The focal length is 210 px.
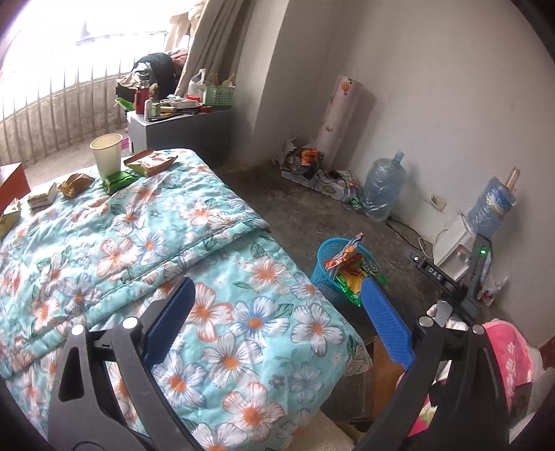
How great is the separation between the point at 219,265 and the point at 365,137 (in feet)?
4.936

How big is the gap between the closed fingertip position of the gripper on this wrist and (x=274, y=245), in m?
0.207

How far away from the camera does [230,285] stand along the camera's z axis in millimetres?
260

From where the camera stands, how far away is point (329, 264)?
0.674 metres

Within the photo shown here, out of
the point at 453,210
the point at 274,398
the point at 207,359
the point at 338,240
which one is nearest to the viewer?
the point at 274,398

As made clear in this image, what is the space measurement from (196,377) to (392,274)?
111.6cm

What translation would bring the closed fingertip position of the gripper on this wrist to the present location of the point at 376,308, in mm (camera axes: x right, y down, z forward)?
(47, 8, -41)

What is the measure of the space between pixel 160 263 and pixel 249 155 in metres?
1.253

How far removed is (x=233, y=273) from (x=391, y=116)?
151.1cm

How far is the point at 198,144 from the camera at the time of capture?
112.3cm

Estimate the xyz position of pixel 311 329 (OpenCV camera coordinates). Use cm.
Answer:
(3.9, 13.3, 23.5)

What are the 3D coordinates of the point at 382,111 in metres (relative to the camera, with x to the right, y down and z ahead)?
(0.730, -0.776, 1.253)

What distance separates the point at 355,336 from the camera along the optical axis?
24.7 cm

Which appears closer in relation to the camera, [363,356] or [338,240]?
[363,356]

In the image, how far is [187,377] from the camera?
0.163 metres

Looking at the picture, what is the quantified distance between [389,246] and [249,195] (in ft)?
2.983

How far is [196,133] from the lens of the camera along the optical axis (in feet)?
3.460

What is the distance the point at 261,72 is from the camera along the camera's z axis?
3.451 feet

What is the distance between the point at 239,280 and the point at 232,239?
0.213 feet

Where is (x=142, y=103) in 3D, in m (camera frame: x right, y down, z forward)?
(-0.750, -0.639, 0.856)

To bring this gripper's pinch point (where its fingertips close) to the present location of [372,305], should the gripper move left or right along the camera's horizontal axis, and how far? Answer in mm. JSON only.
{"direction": "right", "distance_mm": 47}

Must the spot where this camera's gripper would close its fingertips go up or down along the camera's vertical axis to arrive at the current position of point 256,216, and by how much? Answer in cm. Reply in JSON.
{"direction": "up", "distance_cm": 4.1}

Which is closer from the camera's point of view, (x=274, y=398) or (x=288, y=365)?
(x=274, y=398)

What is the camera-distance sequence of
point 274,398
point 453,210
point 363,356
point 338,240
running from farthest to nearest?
point 453,210, point 338,240, point 363,356, point 274,398

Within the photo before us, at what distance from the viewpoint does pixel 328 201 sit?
1.390 meters

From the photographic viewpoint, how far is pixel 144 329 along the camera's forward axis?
6.1cm
